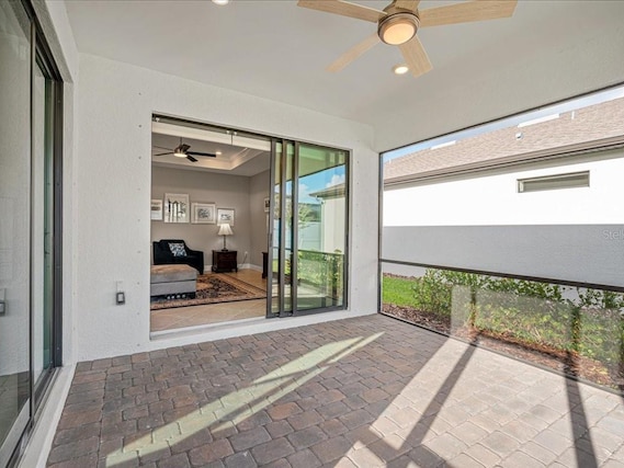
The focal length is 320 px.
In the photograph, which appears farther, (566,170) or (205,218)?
(205,218)

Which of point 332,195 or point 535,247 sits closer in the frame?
point 535,247

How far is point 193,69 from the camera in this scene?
3205mm

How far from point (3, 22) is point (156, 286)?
13.7 feet

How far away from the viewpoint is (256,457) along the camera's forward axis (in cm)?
174

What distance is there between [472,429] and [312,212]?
306cm

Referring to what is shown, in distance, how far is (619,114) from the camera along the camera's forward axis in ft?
8.82

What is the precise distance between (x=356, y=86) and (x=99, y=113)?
263cm

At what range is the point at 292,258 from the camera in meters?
4.25

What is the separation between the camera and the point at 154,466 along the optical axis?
1653 millimetres

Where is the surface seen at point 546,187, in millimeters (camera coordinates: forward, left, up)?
(3210, -2340, 461)

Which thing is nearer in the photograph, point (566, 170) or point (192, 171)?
point (566, 170)

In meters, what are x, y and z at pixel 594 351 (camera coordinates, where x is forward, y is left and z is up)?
(2.81, -2.47, -1.02)

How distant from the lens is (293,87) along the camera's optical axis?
11.8ft

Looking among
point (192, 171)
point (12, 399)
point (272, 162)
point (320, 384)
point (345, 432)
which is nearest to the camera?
point (12, 399)

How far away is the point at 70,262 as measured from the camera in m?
2.60

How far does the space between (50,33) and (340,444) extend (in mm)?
3127

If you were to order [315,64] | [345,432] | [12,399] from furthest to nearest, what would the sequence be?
1. [315,64]
2. [345,432]
3. [12,399]

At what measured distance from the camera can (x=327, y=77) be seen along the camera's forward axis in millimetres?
3346

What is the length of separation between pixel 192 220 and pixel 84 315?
5987 mm

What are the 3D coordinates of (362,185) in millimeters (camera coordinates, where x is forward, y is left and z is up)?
(4751, -749, 721)

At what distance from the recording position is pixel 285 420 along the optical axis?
6.86 ft

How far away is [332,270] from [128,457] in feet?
11.0
